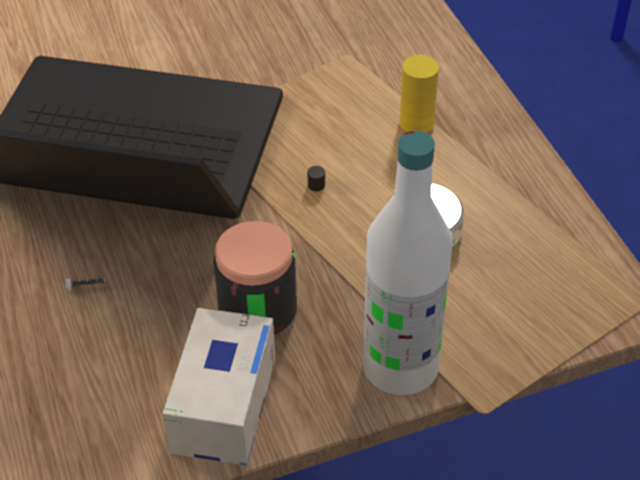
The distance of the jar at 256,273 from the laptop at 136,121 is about 36 centimeters.
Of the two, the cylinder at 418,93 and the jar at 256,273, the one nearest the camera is the jar.
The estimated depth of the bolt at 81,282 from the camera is 125 centimeters.
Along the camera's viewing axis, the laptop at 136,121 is 142 centimeters out.
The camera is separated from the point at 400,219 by 101 centimeters.
